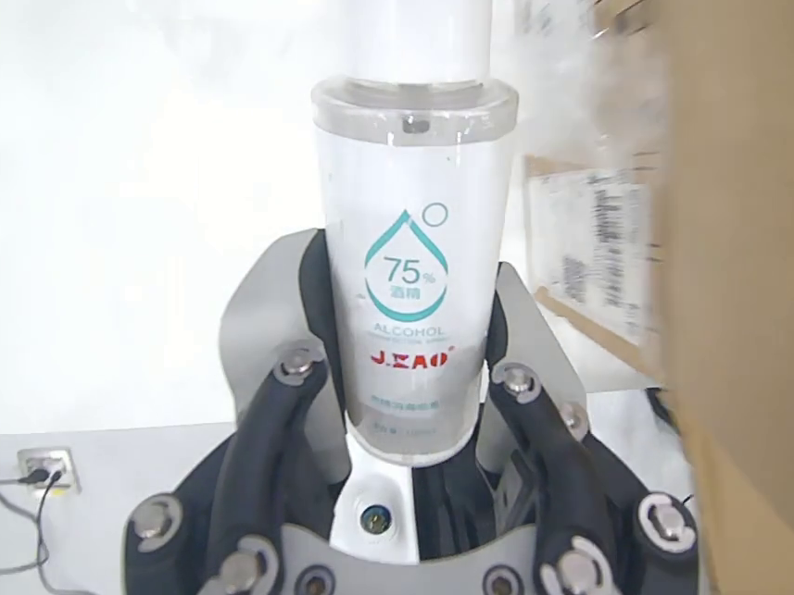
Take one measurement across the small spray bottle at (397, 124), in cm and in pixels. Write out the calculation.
Physical span: about 3.8 cm
Endpoints: (316, 124), (514, 124)
Span in the image = 514 - 316 = 198 px
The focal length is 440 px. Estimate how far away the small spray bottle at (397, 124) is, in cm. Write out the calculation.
Depth = focal length * physical span / span in the image = 440 * 3.8 / 198 = 8.4 cm
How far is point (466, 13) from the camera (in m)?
0.07
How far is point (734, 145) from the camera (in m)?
0.13
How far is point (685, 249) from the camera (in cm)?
15.6
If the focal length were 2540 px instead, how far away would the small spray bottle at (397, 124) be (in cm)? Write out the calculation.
Depth = focal length * physical span / span in the image = 2540 * 3.8 / 198 = 48.7 cm
